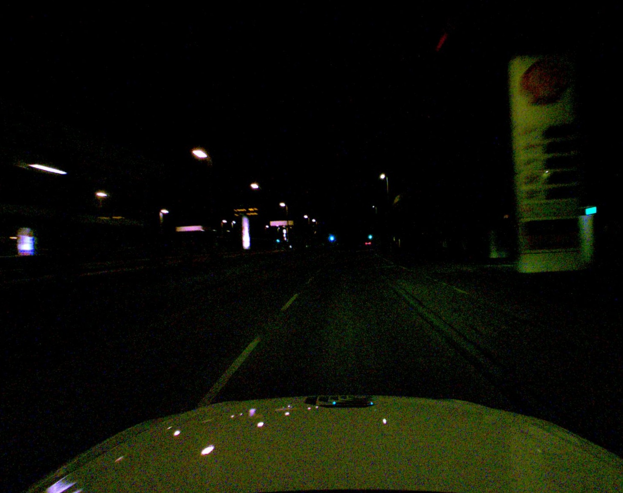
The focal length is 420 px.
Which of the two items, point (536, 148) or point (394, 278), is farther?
point (394, 278)

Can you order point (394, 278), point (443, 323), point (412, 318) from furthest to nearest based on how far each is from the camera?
point (394, 278)
point (412, 318)
point (443, 323)

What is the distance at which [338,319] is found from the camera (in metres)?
8.21

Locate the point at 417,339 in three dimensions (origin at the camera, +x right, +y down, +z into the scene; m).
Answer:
(1.62, 1.40, 6.28)

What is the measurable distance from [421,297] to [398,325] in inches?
103

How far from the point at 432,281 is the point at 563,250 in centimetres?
372

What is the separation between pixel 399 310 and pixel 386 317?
2.64 feet

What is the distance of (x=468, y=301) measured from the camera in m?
8.67

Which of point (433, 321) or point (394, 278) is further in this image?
point (394, 278)

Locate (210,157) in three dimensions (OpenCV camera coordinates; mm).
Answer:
(-3937, -3425, 16365)

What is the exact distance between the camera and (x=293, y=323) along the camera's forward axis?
7.94m

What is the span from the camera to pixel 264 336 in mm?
6923

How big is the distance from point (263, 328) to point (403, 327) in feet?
8.21

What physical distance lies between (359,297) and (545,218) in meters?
5.42

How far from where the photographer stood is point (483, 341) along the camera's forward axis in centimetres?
546

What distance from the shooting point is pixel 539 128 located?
35.5ft

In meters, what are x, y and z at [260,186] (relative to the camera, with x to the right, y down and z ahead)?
(-3.26, -3.82, 27.01)

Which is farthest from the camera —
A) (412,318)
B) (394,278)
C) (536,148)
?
(394,278)

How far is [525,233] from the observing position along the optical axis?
1090 cm

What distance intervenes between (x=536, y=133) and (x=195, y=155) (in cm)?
1181

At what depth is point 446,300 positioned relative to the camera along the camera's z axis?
8969 mm

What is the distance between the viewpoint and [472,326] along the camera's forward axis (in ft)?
20.7
